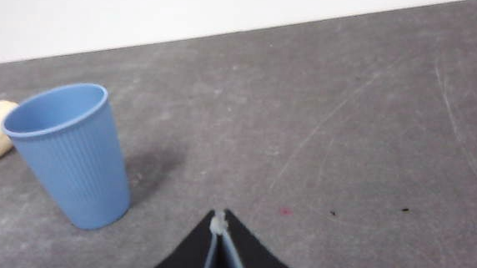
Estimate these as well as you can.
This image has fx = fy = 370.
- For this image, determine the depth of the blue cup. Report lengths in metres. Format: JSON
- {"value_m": 0.260}
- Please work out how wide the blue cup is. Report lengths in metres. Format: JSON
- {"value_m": 0.068}
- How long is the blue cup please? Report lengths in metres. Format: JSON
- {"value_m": 0.120}
